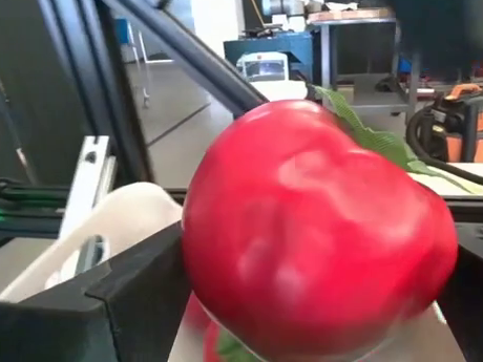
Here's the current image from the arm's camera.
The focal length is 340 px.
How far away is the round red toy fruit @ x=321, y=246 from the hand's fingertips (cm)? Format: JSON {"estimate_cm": 3.6}
